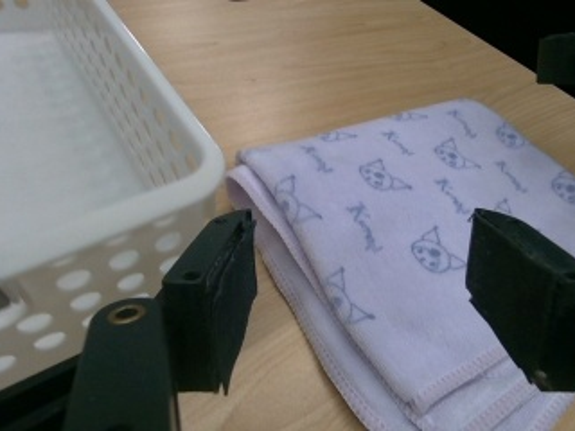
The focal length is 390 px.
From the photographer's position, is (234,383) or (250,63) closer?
(234,383)

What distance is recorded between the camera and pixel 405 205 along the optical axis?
7.90 inches

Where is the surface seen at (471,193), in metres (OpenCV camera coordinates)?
(0.106, -0.013, 0.216)

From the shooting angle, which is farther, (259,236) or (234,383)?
(259,236)

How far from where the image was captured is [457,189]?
21.7 centimetres

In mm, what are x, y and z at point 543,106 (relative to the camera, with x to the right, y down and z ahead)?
(248, -106, 356)

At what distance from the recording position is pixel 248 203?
0.690 ft

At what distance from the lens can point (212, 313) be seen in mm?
72

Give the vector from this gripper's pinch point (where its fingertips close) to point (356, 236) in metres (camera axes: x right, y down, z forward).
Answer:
(0.014, 0.002, 0.073)

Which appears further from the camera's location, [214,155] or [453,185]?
[453,185]

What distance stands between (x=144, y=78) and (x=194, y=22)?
24.1cm

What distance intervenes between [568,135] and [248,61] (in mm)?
290

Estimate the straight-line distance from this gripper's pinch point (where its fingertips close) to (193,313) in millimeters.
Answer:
56

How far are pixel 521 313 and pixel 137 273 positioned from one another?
4.73 inches

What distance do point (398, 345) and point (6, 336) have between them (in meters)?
0.136

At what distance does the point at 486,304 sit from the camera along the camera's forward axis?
0.087 m

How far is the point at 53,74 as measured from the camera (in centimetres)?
27.8

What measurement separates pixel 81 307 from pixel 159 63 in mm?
228

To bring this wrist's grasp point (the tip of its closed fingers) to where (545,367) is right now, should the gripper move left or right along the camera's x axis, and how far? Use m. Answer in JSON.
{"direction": "right", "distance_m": 0.028}

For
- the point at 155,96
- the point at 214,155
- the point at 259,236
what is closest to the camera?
the point at 214,155

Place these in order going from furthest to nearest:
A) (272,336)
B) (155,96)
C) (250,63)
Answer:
(250,63) > (272,336) > (155,96)

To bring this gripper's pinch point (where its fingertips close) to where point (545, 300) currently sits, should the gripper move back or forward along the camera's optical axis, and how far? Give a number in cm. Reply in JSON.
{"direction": "back", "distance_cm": 4.5}

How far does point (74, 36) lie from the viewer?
0.808 feet

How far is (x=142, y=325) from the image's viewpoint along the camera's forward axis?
0.066m

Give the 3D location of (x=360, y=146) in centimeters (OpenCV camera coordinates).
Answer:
(4.4, -4.1, 23.0)

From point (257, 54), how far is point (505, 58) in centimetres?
28.6

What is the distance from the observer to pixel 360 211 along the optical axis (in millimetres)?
192
